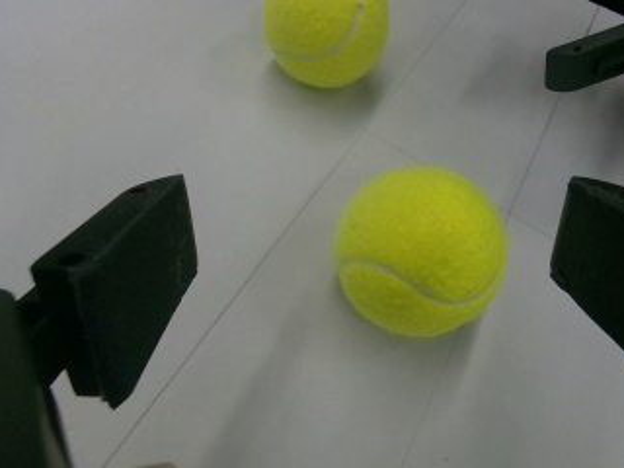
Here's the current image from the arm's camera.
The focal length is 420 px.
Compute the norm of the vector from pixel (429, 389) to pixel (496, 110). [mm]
It's about 183 millimetres.
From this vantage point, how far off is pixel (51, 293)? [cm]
Somewhere near 6.7 centimetres.
